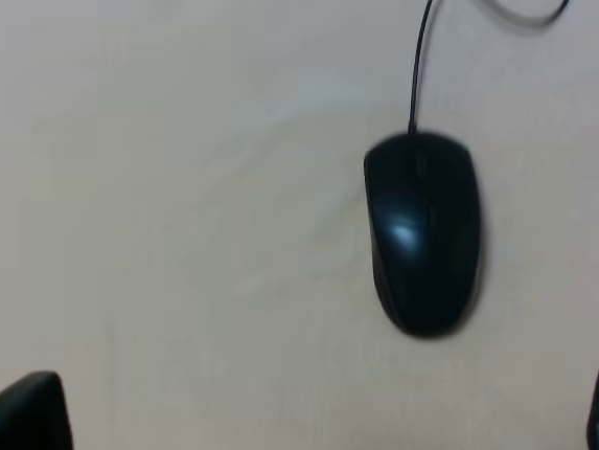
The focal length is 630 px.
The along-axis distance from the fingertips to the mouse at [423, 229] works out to 7.9 in.
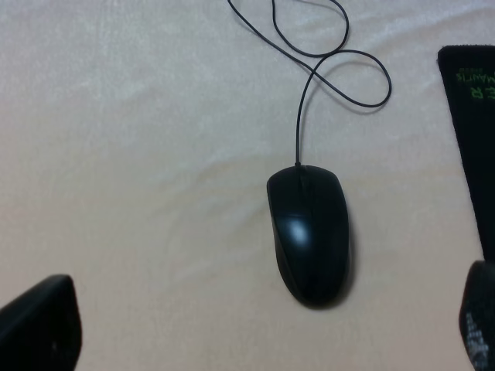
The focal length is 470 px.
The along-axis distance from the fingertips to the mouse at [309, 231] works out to 7.6 in.
